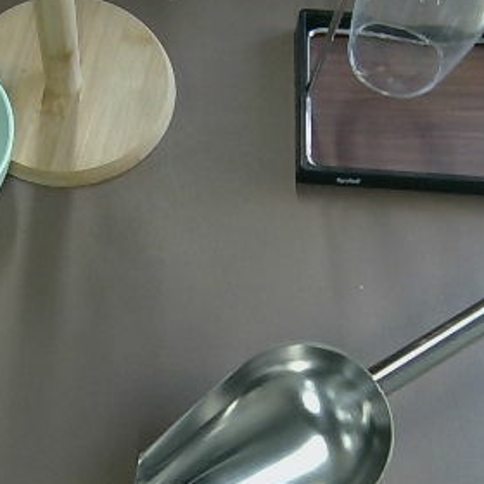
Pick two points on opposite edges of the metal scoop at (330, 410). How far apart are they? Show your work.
Real size ≈ 8.7 cm
Opposite edges: (291, 345), (374, 483)
Apparent size = sqrt((374 - 291)^2 + (483 - 345)^2) = 161 px
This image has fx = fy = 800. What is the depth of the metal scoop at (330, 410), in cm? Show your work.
Distance from the camera = focal length * real size / apparent size = 800 * 8.7 / 161 = 43.2 cm
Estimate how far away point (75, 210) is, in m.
0.526
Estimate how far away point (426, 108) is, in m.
0.558
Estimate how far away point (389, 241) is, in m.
0.525
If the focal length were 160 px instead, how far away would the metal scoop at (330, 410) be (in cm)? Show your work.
Distance from the camera = focal length * real size / apparent size = 160 * 8.7 / 161 = 8.6 cm
